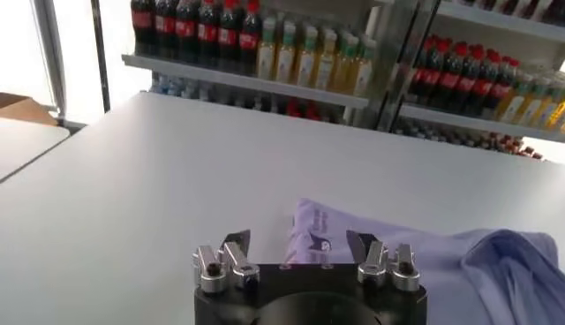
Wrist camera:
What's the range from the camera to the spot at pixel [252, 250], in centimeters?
27.2 cm

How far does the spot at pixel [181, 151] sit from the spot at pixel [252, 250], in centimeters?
19.2 cm

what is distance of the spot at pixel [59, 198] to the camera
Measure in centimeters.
28.1 cm

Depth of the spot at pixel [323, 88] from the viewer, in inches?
42.1 in

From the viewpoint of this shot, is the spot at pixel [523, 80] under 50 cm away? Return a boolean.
false

